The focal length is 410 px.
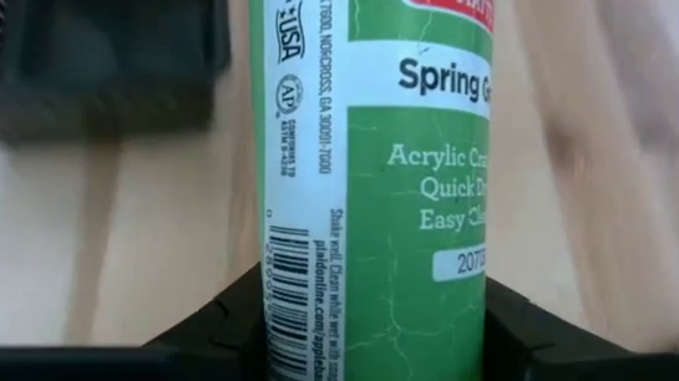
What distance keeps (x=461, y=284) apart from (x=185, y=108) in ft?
0.357

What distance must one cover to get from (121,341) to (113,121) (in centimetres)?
7.4

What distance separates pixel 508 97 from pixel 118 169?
0.166 meters

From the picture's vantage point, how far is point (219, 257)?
0.467 feet

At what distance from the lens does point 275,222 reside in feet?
0.211

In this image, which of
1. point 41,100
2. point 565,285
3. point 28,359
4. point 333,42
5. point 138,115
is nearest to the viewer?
point 28,359

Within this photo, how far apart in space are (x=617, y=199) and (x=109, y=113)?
0.196m

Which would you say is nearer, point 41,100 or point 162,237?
point 41,100

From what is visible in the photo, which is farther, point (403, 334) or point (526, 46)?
point (526, 46)

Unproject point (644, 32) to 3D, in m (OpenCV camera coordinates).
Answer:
(0.151, -0.078, 0.208)

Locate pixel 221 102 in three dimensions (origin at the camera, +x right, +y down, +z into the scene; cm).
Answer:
(-4.9, -3.6, 16.6)

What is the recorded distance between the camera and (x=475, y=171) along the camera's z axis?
6.5 centimetres

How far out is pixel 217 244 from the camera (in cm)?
14.4

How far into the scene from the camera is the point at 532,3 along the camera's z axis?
8.18 inches

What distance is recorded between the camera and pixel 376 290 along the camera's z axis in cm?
5.9

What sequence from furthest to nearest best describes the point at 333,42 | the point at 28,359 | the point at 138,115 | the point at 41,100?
the point at 138,115, the point at 41,100, the point at 333,42, the point at 28,359

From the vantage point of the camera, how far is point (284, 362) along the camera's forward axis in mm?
65

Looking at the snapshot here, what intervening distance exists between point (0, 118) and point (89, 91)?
0.128ft

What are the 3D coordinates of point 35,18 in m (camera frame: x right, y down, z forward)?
(-0.134, -0.076, 0.171)

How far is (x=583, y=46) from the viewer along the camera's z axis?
201 millimetres

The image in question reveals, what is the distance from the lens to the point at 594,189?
0.171 metres

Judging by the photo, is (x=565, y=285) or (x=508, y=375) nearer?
(x=508, y=375)

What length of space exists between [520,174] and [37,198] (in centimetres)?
18.7
